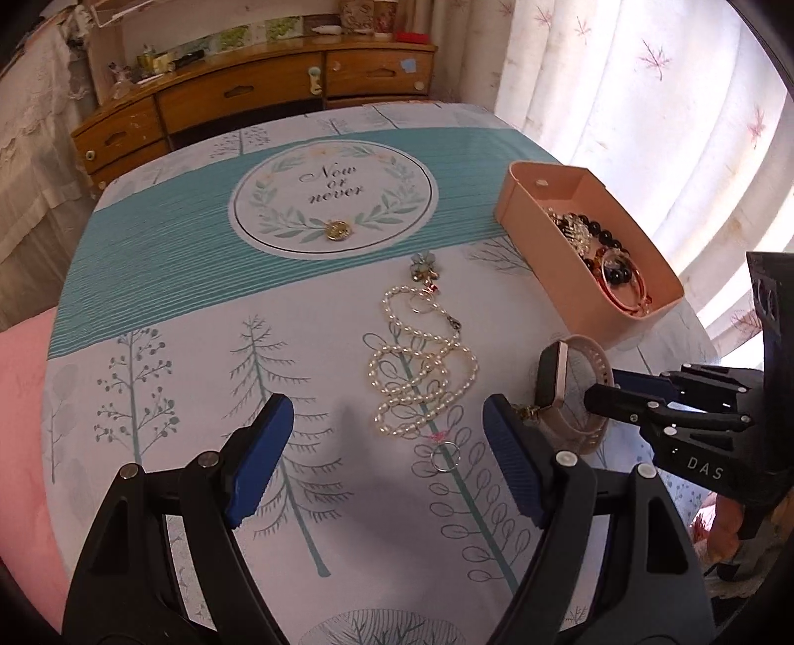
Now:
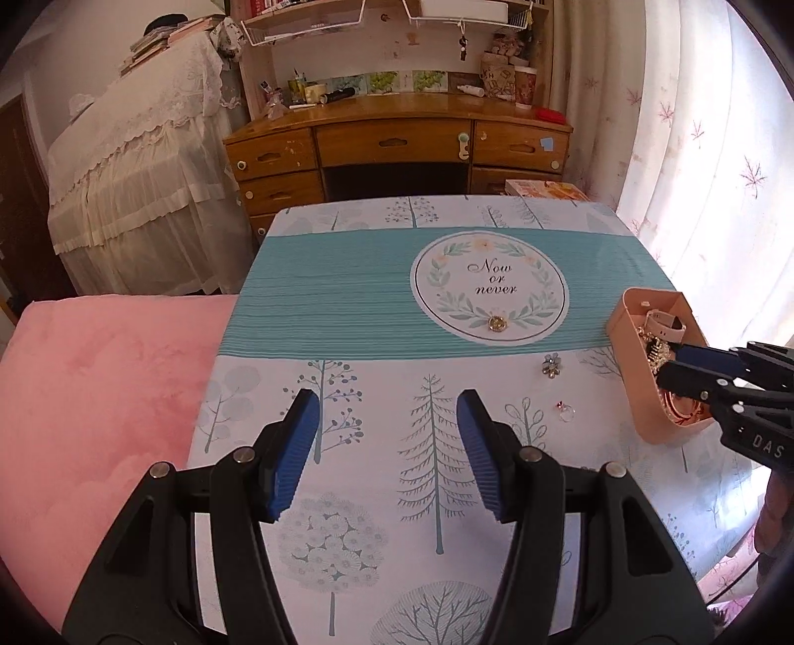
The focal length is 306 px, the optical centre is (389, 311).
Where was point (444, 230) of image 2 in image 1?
[275, 149]
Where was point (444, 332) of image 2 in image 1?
[268, 257]
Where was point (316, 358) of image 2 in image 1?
[124, 332]
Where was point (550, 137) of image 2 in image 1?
[411, 58]
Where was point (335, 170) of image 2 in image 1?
[181, 135]
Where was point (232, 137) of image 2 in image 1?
[79, 127]
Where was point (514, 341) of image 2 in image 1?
[365, 248]
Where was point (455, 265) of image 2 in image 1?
[284, 179]
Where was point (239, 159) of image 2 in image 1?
[87, 149]
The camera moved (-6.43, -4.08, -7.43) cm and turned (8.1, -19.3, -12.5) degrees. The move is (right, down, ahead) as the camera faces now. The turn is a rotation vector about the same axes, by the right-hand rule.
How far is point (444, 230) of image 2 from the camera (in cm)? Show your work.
Same point in image 1: (275, 149)
Lens distortion: too large to triangulate
Depth ≈ 43.0 cm
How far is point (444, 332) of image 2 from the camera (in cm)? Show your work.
Same point in image 1: (268, 257)
Lens distortion: too large to triangulate
Depth ≈ 30.8 cm
